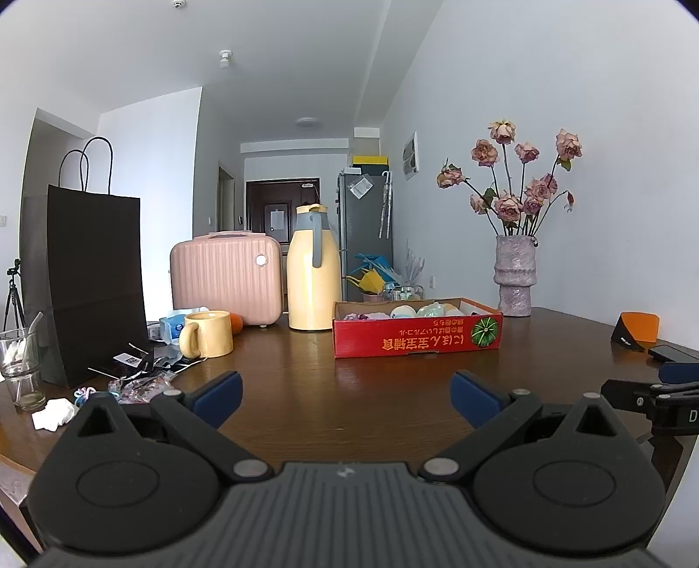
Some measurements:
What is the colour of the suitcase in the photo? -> Pale pink.
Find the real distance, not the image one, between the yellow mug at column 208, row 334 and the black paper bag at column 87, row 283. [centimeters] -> 24.9 cm
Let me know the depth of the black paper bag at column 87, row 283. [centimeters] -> 42.5 cm
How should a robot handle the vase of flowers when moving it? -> It should grip the body of the vase firmly, keep it upright and avoid touching the flowers.
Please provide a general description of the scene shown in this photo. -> The photo shows a brown table in a room with white walls, with a dark gripper in the foreground. On the table are a black paper bag, a mug, a yellow jug, a shallow red cardboard box and a vase of flowers, among other items. A dark door and a refrigerator are visible in the background.
